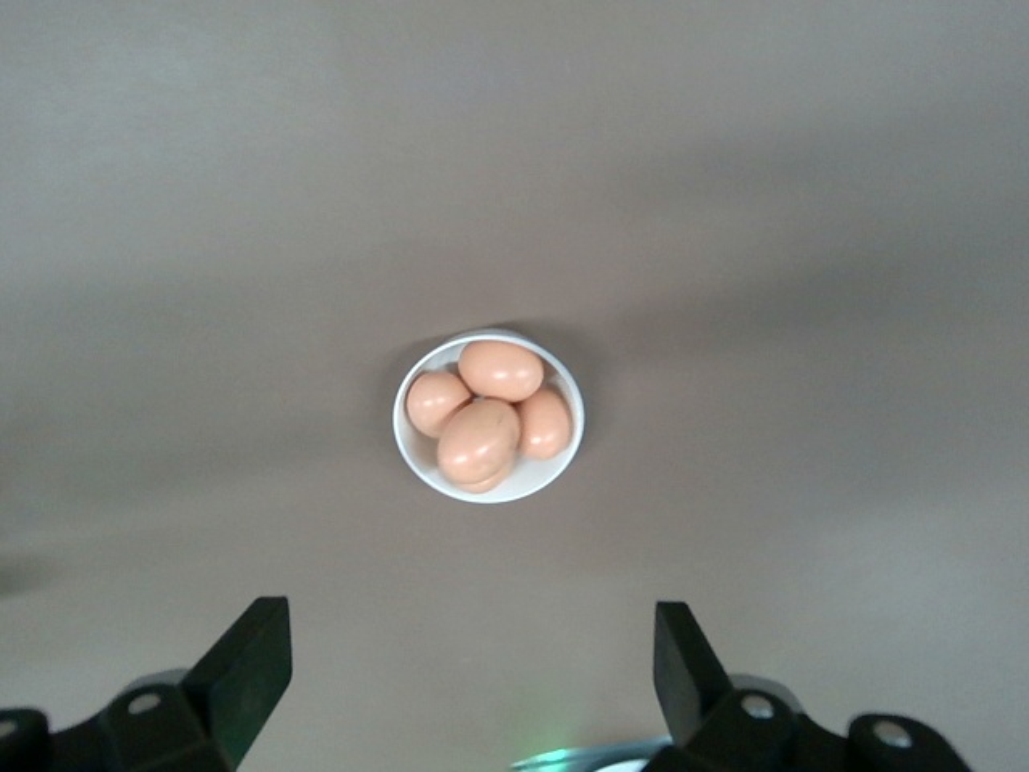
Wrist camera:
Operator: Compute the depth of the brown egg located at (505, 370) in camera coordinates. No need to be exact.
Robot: That's 38 centimetres.
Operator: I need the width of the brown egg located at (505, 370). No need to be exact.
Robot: I'd say 3 centimetres.
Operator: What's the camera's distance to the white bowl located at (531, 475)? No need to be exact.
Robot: I'd say 41 centimetres.
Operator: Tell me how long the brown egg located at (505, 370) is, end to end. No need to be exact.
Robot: 5 centimetres.
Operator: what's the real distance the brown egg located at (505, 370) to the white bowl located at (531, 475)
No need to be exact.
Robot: Approximately 8 centimetres.
